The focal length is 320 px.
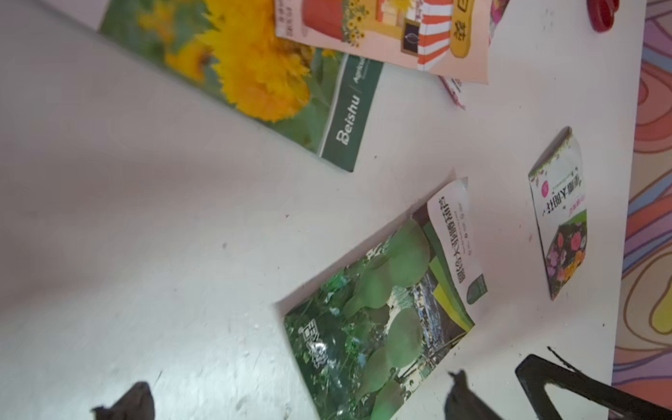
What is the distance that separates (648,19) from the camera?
594mm

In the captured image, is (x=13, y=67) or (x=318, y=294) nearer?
(x=13, y=67)

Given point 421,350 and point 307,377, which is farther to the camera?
point 421,350

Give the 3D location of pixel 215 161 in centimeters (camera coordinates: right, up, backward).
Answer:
(-5.5, 2.1, -14.2)

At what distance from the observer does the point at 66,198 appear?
4.20 inches

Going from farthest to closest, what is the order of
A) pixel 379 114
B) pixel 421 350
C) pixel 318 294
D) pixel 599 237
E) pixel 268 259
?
pixel 599 237 > pixel 421 350 > pixel 379 114 > pixel 318 294 > pixel 268 259

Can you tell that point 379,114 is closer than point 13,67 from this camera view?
No

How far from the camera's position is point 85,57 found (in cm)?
10.8

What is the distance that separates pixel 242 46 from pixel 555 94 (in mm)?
340

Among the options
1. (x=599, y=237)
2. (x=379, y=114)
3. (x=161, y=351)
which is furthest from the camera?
(x=599, y=237)

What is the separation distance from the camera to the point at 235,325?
0.151 metres

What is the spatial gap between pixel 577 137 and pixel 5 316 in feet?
1.641

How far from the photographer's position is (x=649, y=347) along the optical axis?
589 millimetres

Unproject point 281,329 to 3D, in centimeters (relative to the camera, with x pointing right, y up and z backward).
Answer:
(-3.0, -6.0, -16.9)

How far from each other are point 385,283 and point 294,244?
0.077 m

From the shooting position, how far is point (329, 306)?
188mm

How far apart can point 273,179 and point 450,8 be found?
0.571 ft

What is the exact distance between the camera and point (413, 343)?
0.242m

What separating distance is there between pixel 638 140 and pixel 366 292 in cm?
63.1

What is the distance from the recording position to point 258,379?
161 mm

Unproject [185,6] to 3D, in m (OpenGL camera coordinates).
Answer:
(-0.063, 0.079, -0.129)

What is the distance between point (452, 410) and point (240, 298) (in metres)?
0.099

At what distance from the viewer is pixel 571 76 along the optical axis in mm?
384
